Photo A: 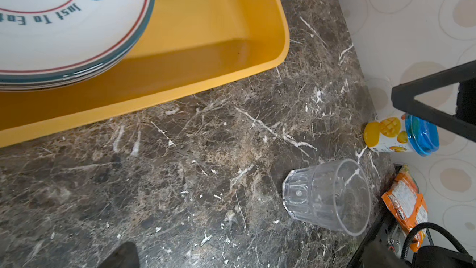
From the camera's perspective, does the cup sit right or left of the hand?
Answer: right
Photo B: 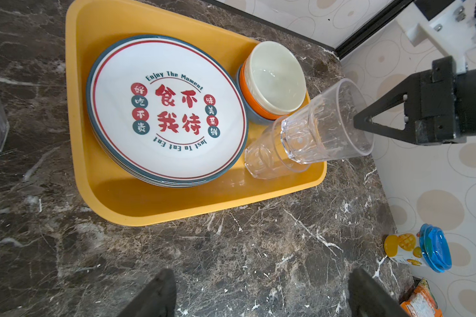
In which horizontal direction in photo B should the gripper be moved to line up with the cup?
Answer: right
